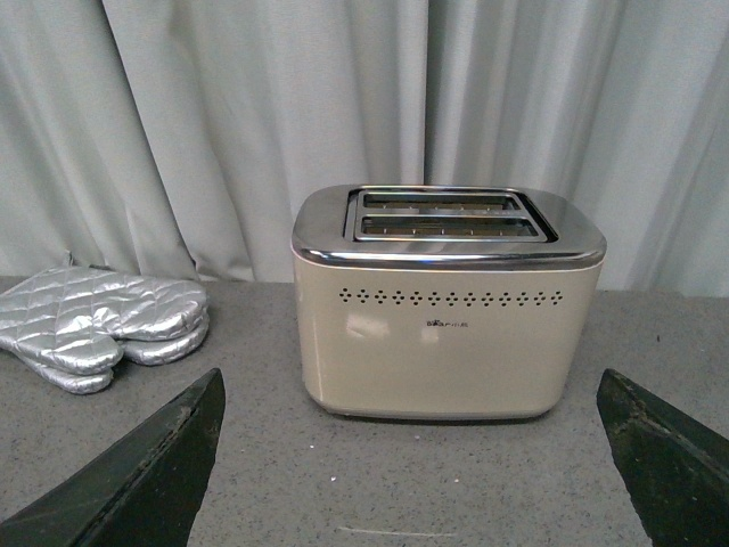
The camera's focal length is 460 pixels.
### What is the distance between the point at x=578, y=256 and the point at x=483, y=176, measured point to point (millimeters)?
Roughly 303 mm.

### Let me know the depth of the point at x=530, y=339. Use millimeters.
Roughly 368 mm.

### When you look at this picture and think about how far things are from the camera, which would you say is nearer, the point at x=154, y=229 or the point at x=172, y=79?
The point at x=172, y=79.

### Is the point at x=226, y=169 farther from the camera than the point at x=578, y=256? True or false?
True.

